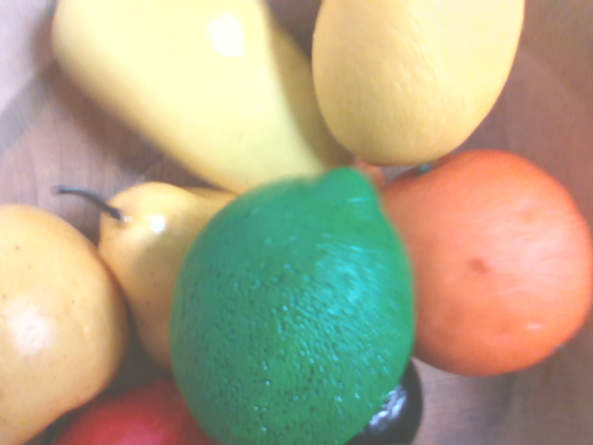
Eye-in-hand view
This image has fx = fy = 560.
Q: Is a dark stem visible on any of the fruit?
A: Yes, a dark stem is visible.
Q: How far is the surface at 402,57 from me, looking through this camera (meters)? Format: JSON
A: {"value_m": 0.156}
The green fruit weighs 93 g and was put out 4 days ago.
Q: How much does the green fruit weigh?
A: 93 g
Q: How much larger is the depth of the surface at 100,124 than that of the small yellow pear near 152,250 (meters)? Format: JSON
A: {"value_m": 0.042}
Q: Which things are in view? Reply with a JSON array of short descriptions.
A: ["green citrus fruit", "orange round fruit", "large yellow tapered fruit", "yellow oval fruit", "small yellow pear", "yellow round fruit", "red fruit", "dark shiny fruit", "wooden surface"]
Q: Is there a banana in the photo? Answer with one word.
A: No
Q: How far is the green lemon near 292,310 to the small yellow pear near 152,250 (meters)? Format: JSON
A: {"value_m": 0.067}
